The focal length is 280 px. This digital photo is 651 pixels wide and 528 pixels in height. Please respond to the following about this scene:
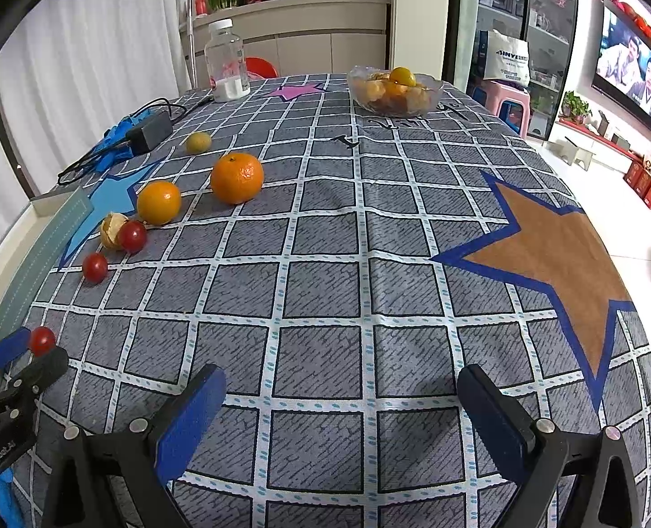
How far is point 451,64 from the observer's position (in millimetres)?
1057

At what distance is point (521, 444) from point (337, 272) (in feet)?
0.376

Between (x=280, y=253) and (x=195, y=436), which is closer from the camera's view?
(x=195, y=436)

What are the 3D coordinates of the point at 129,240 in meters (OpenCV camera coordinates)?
(-0.138, -0.020, 0.159)

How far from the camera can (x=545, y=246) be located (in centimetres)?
14.5

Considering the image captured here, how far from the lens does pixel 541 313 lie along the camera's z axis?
0.116 m

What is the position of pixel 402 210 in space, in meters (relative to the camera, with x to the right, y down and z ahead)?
(0.050, -0.035, 0.175)

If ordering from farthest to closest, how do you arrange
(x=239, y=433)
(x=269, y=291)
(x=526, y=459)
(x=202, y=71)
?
(x=202, y=71), (x=269, y=291), (x=239, y=433), (x=526, y=459)

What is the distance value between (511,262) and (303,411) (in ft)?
0.466

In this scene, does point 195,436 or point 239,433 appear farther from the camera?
point 239,433

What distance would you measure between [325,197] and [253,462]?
0.531 ft

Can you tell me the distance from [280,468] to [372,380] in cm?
5.3

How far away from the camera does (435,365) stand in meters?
0.108

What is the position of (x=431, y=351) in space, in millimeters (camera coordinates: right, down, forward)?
(47, 38, 112)

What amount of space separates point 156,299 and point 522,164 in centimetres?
32.2

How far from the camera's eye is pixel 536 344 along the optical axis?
0.106m

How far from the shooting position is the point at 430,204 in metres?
0.178

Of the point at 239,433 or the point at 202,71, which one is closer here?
the point at 239,433

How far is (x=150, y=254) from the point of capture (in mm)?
165

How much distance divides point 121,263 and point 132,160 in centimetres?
21.7

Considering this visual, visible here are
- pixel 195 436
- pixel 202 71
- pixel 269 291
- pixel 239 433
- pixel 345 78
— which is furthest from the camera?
pixel 202 71

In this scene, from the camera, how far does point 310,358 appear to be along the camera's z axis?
114 mm

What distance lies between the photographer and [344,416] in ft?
0.318
